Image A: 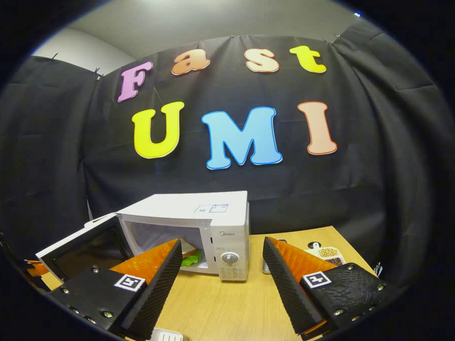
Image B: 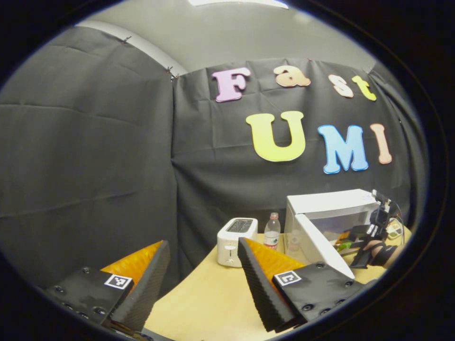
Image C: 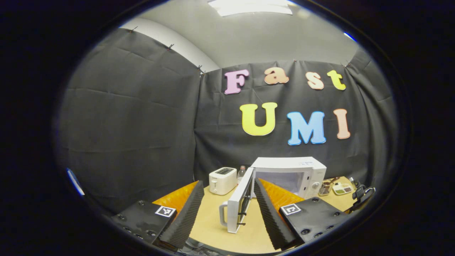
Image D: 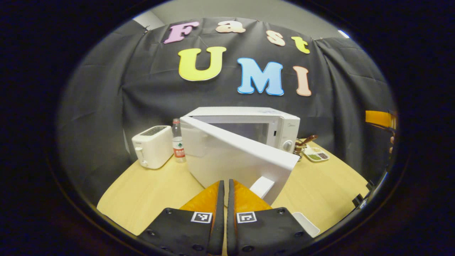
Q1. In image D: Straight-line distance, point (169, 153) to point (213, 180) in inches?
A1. ~16.1 in

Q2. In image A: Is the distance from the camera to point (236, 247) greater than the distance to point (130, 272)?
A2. yep

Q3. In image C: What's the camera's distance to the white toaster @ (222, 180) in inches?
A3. 25.7 in or so.

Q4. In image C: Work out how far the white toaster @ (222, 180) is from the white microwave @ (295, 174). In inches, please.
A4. About 18.4 in, straight-line.

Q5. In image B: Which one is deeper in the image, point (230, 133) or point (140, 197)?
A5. Point (230, 133) is the more distant one.

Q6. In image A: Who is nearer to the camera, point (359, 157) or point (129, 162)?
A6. Pretty sure it's point (359, 157).

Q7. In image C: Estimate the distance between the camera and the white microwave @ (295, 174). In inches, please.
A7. The white microwave @ (295, 174) sits about 22.7 in away.

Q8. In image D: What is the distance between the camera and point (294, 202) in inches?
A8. Approximately 10.3 in.

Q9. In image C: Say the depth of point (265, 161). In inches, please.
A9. Looks like 27.1 in.

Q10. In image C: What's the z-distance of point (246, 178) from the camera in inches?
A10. 17.4 in.

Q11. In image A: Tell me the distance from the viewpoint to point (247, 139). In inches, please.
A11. 28.6 in or so.

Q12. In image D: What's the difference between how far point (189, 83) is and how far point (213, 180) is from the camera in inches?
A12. Looks like 15.9 in.

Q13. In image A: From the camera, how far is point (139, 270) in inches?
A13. That's 3.0 in.

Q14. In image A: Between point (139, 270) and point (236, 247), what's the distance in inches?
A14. Estimated: 12.1 in.

